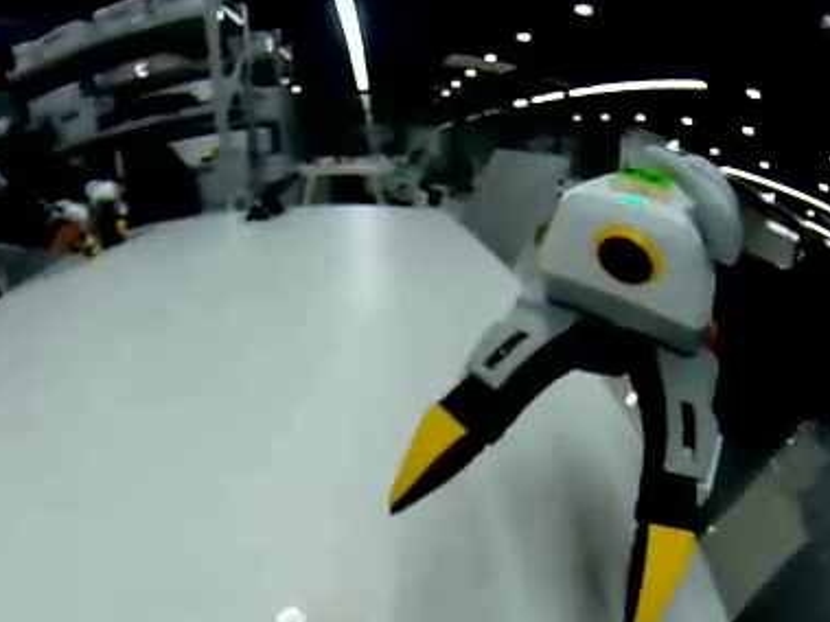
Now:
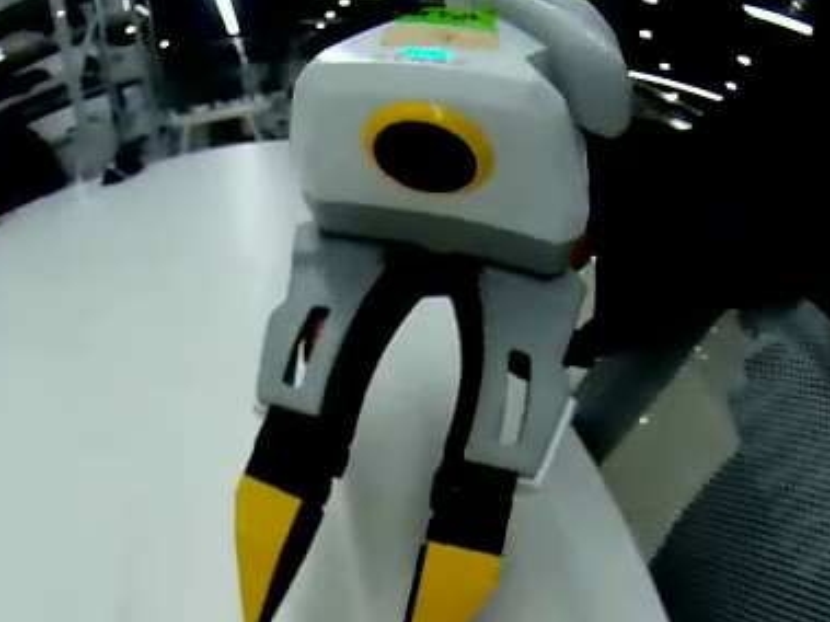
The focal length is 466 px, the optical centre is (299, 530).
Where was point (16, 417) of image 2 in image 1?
[199, 410]
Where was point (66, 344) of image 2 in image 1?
[245, 358]
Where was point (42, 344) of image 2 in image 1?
[218, 353]
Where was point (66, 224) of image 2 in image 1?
[217, 249]
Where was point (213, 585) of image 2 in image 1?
[407, 581]
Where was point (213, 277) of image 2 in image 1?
[381, 328]
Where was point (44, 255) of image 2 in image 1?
[201, 272]
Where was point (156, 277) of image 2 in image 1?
[326, 317]
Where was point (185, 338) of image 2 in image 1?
[364, 377]
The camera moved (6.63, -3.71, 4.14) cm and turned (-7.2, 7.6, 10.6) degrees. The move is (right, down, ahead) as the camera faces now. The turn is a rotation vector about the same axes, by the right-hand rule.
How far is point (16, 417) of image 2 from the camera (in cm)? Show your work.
In image 1: (199, 410)
Lens distortion: too large to triangulate
Estimated depth ≈ 30.7 cm
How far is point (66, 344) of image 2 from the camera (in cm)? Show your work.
In image 1: (245, 358)
Lens distortion: too large to triangulate
Estimated depth ≈ 36.3 cm
